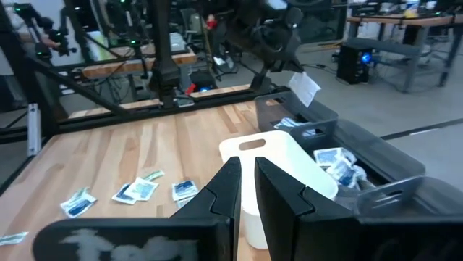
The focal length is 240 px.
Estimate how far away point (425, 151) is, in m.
1.78
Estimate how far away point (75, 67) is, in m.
1.65
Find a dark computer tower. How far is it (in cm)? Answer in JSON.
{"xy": [354, 60], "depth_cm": 301.6}
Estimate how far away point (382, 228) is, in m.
0.03
